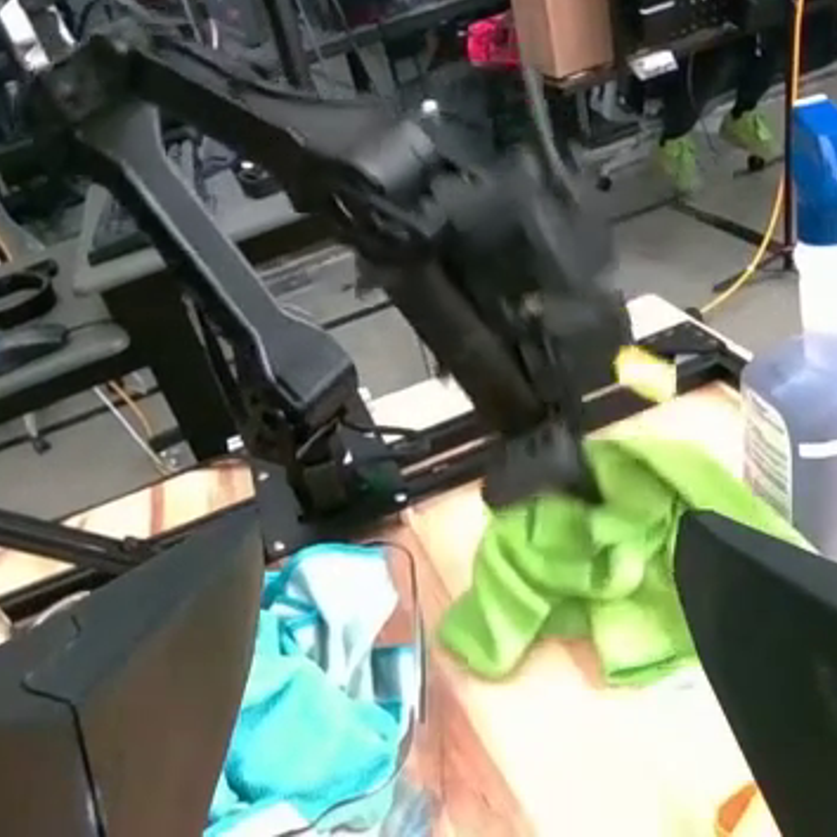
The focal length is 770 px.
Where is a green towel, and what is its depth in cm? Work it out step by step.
Pixel: (573, 556)
Edge pixels: (499, 677), (717, 464)
Apparent size = sqrt((717 - 499)**2 + (677 - 464)**2) = 305 px
Real size ~ 20.9 cm
Depth = focal length * real size / apparent size = 770 * 20.9 / 305 = 52.8 cm
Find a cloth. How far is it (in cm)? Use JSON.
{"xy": [332, 686], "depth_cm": 41.3}
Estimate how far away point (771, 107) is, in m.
3.15
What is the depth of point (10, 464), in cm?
272.0
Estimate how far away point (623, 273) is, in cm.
269.6
